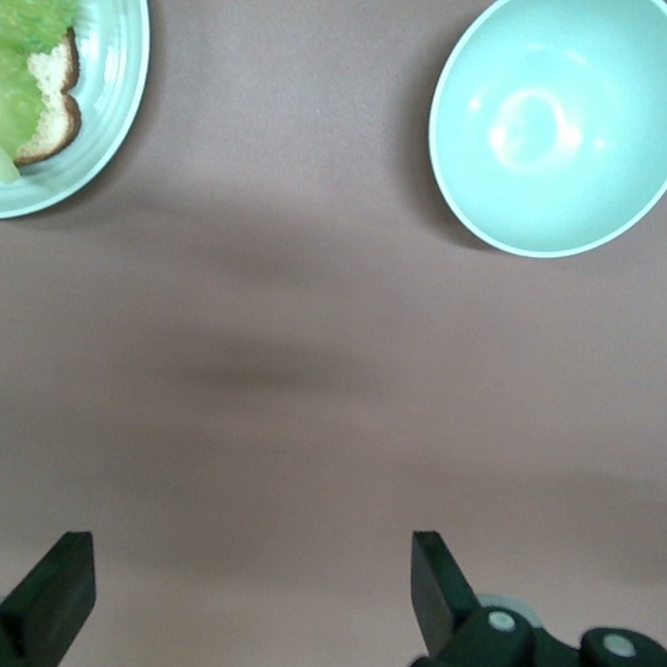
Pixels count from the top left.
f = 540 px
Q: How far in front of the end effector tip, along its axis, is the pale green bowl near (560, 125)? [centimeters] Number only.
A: 15.8
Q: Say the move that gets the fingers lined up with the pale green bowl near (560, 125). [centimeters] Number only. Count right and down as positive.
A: [16.6, -17.2]
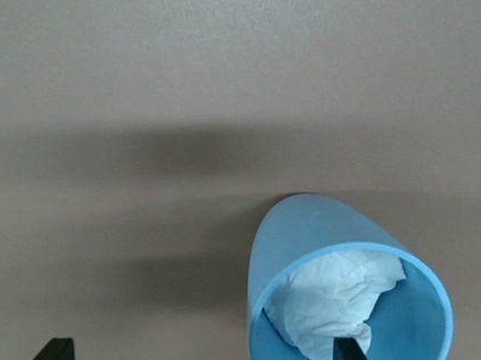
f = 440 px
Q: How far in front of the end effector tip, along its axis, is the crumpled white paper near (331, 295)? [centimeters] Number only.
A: 4.1
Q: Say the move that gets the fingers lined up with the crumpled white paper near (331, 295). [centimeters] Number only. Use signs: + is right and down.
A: [5.6, -0.6]
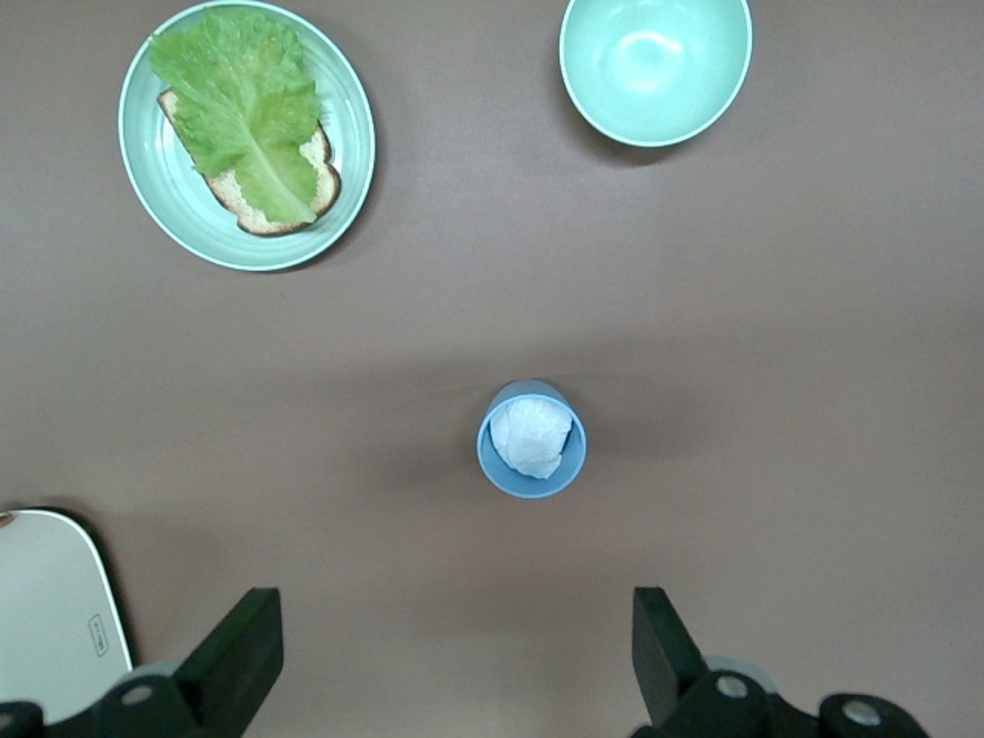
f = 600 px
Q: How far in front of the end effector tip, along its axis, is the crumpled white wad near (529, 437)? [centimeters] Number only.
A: 29.8
